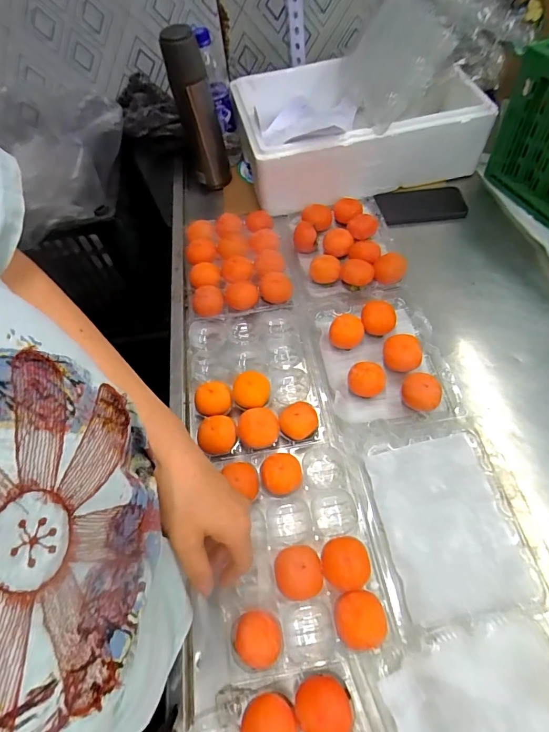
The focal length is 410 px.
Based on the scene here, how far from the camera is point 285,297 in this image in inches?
25.20

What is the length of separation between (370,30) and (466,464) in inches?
28.47

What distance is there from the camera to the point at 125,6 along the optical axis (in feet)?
2.59

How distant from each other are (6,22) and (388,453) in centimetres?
107.2

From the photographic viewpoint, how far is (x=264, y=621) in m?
0.41

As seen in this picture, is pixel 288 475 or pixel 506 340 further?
pixel 506 340

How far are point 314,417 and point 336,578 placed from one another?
7.25 inches

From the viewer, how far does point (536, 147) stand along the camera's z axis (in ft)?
2.09

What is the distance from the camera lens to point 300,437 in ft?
1.72

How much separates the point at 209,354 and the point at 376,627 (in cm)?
39.3

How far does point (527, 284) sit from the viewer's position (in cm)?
63.5

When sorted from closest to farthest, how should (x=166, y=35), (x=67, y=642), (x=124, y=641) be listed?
(x=67, y=642) → (x=124, y=641) → (x=166, y=35)

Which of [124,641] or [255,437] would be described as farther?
[255,437]

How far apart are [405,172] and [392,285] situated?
0.750 feet

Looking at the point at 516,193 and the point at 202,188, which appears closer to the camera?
the point at 516,193

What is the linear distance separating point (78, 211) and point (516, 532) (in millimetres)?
869

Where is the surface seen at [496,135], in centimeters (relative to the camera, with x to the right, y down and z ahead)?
(38.7, -40.0, 71.5)

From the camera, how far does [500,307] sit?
0.62 meters

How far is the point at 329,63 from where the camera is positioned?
0.75 meters

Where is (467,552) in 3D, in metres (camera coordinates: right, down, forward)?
(0.215, 0.208, 0.458)

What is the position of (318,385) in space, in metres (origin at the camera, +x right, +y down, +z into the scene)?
(0.062, 0.028, 0.579)

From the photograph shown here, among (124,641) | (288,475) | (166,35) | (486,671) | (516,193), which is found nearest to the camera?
(124,641)

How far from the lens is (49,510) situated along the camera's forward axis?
0.17 meters
